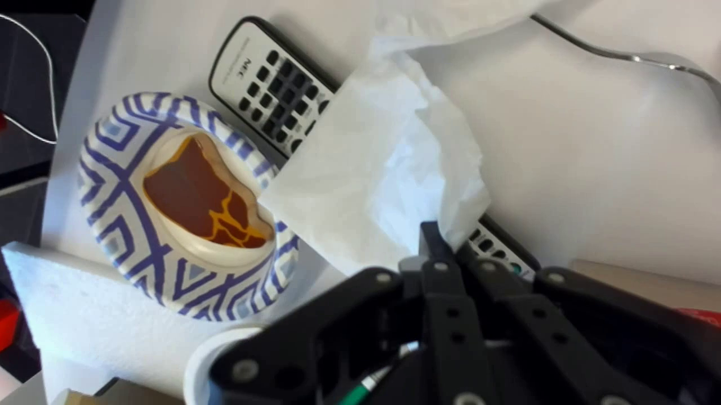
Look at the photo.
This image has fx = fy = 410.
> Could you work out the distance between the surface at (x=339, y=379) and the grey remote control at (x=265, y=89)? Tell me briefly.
Around 6.1 inches.
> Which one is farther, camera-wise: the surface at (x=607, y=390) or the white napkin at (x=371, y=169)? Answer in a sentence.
The white napkin at (x=371, y=169) is the more distant one.
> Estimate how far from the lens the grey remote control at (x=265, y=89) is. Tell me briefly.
Maybe 8.4 inches.
